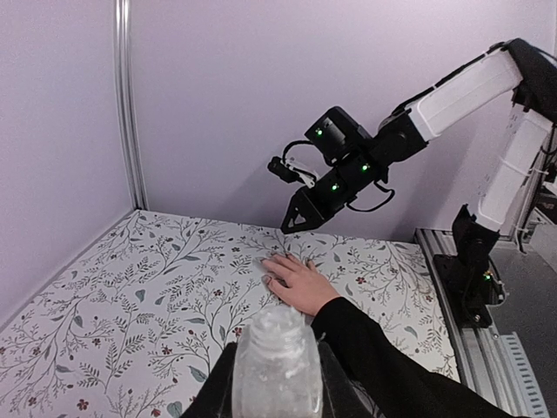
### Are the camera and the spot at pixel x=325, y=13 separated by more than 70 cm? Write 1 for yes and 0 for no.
0

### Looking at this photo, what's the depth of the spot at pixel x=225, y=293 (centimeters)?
47.2

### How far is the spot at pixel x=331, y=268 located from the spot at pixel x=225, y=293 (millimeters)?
198

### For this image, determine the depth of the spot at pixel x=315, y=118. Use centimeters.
61.5

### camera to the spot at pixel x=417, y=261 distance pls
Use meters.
0.552

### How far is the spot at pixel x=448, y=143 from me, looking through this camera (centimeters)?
57.5

